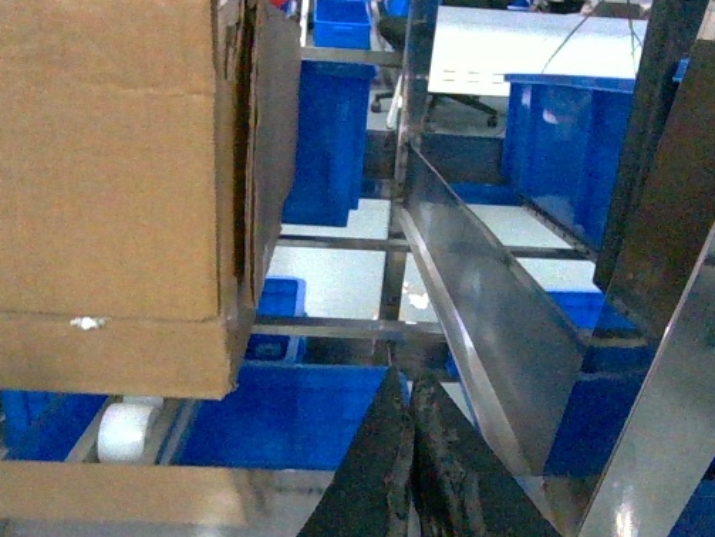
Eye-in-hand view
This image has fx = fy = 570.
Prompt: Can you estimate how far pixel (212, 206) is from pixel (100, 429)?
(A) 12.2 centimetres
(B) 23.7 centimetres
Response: A

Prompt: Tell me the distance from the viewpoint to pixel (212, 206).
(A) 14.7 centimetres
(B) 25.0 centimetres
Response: B

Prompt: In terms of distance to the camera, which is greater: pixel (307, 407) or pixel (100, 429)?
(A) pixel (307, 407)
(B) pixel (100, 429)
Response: A

